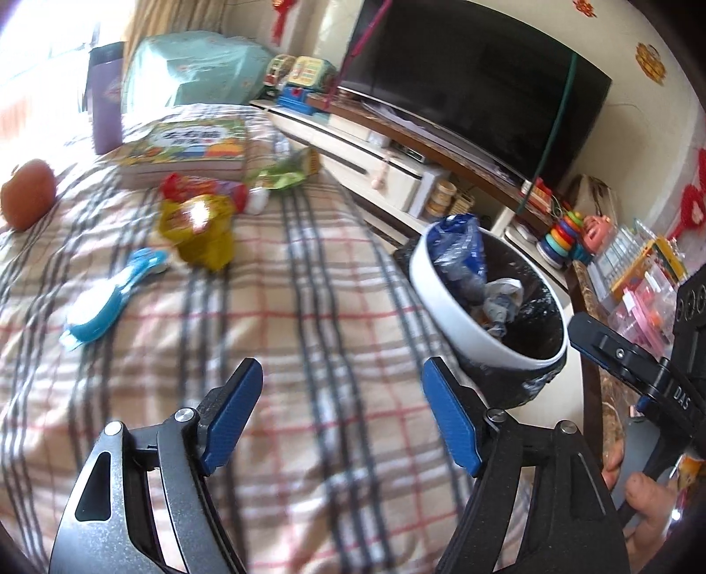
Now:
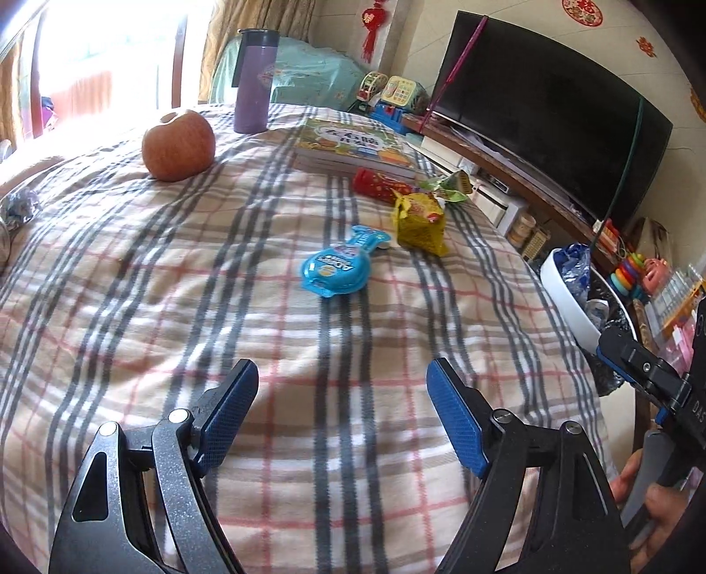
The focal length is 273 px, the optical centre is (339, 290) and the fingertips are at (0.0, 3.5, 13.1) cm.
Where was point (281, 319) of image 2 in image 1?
[55, 371]
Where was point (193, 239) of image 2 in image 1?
[19, 297]
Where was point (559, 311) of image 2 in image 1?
[422, 312]
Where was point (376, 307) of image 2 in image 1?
[119, 352]
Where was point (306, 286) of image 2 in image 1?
[66, 337]
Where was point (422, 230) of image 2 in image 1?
[198, 241]
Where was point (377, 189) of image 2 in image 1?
[182, 196]
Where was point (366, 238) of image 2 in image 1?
[138, 265]
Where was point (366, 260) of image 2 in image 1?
[118, 297]
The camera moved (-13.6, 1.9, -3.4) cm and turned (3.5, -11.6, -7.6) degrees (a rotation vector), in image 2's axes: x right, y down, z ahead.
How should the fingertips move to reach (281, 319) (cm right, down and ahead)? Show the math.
In image 1: (55, 371)
Lens distortion: too large to triangulate
Depth ~ 16.5 cm
Right of the camera = (x - centre x) * depth / focal length = (281 - 339) * 16.5 / 273 = -3.5 cm
Down from the camera = (y - centre y) * depth / focal length = (319 - 290) * 16.5 / 273 = 1.8 cm
Offset = (right, down, depth) - fingertips = (-3.5, 1.8, 16.5) - (0.0, 3.5, 13.1) = (-3.5, -1.7, 3.4) cm
If I closed now, would that point be between the fingertips? no
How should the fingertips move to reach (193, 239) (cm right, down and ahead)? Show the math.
In image 1: (19, 297)
Lens distortion: too large to triangulate
Depth ~ 19.2 cm
Right of the camera ~ -11.6 cm
Down from the camera ~ -4.0 cm
Offset = (right, down, depth) - fingertips = (-11.6, -4.0, 19.2) - (0.0, 3.5, 13.1) = (-11.6, -7.5, 6.1) cm
If I closed now, would that point be between the fingertips? no
